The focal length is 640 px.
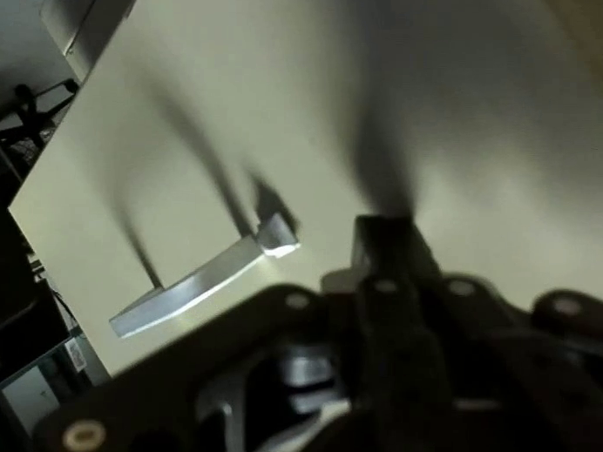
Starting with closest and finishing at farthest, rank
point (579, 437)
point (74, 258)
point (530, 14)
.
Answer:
point (579, 437) → point (530, 14) → point (74, 258)

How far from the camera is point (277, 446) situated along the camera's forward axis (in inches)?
4.79

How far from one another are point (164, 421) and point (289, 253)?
12.7cm

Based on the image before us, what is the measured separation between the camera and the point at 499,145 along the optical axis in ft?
0.477

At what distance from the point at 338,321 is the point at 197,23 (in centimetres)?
11.0

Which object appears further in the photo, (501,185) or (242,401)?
(501,185)

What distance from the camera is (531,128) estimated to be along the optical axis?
0.454ft

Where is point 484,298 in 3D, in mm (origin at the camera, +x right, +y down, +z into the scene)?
(36, 14, 130)

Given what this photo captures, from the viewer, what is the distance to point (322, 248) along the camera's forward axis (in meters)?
0.203

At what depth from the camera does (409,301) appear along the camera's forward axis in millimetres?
127

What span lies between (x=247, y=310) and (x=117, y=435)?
0.125ft

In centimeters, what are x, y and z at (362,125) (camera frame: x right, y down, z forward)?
(1.6, -2.6, 16.9)

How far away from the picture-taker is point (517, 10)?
0.128 m

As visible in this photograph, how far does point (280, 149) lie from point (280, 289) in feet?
0.253

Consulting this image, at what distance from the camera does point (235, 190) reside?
0.220m

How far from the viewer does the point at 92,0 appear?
390mm

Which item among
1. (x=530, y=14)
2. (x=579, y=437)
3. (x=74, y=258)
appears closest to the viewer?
(x=579, y=437)

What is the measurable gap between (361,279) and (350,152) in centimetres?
5.0

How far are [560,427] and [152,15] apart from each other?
174 millimetres

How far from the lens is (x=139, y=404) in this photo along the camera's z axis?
0.308 feet

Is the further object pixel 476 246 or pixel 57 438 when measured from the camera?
pixel 476 246

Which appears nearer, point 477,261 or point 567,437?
point 567,437

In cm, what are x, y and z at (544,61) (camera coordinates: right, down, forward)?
(4.8, -3.3, 13.0)
